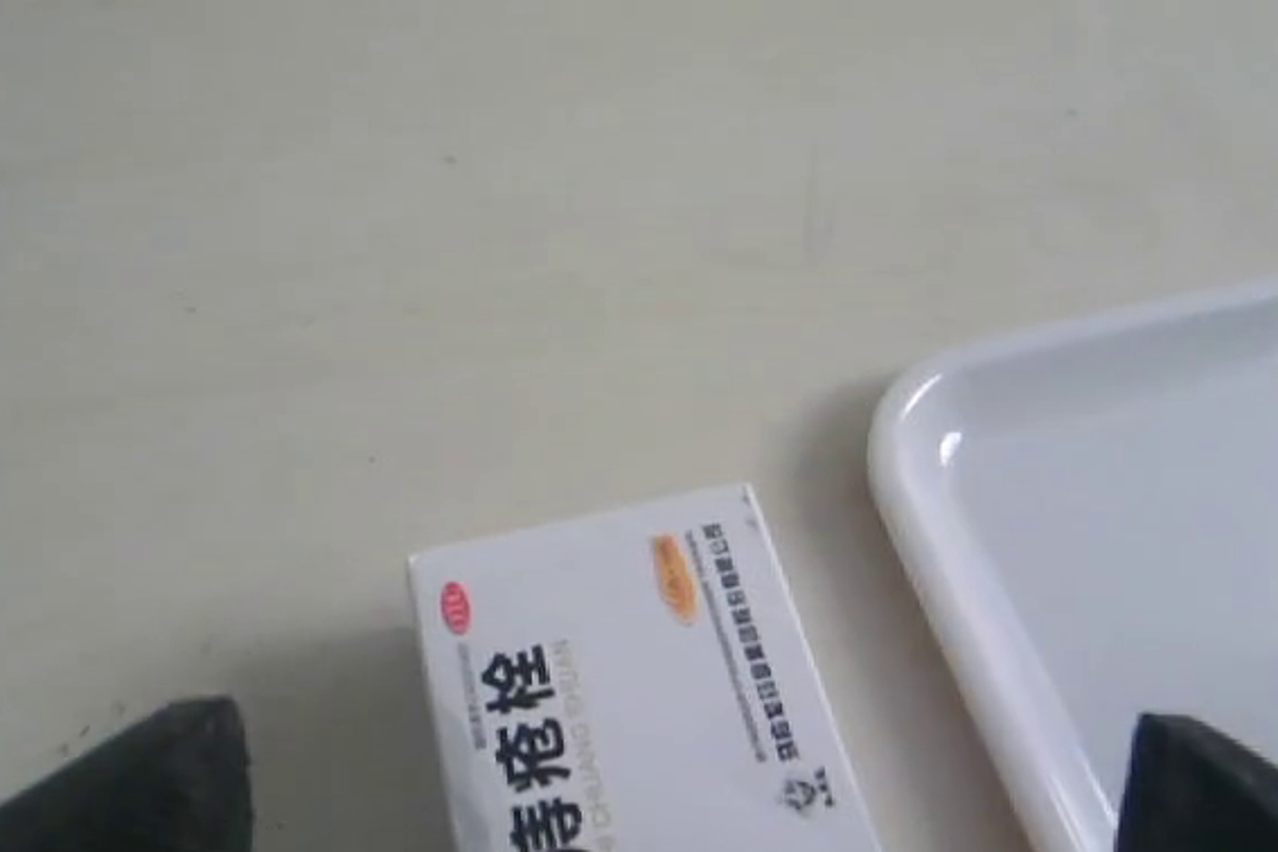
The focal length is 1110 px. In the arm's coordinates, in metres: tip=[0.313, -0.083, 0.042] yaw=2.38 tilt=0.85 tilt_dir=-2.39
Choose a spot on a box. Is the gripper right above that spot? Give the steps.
Box: at (648, 814)
Going straight down, the gripper lands at: (687, 834)
Gap right in the image ~ -0.005 m
Gap up in the image ~ 0.002 m
Image right, in the arm's axes = (cos(yaw), sin(yaw)) = (cos(2.38), sin(2.38)) = (-0.724, 0.690)
Image up, in the arm's axes = (-sin(yaw), cos(yaw)) = (-0.690, -0.724)
Move = gap right * image right + gap up * image up = -0.005 * (-0.724, 0.690) + 0.002 * (-0.690, -0.724) = (0.002, -0.005) m
Goal = tip + move = (0.313, -0.083) + (0.002, -0.005) = (0.315, -0.088) m
Distance to move = sqrt(0.002**2 + (-0.005)**2) = 0.005 m
Lined up (within 0.02 m)? 0.005 < 0.02, so yes
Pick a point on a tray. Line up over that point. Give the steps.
Tray: at (961, 519)
Going straight down, the gripper lands at: (687, 834)
Gap right in the image ~ 0.059 m
Gap up in the image ~ 0.073 m
Image right, in the arm's axes = (cos(yaw), sin(yaw)) = (cos(2.38), sin(2.38)) = (-0.724, 0.690)
Image up, in the arm's axes = (-sin(yaw), cos(yaw)) = (-0.690, -0.724)
Move = gap right * image right + gap up * image up = 0.059 * (-0.724, 0.690) + 0.073 * (-0.690, -0.724) = (-0.093, -0.012) m
Goal = tip + move = (0.313, -0.083) + (-0.093, -0.012) = (0.220, -0.095) m
Distance to move = sqrt((-0.093)**2 + (-0.012)**2) = 0.094 m
Lined up already (within 0.02 m)? 0.094 >= 0.02, so no
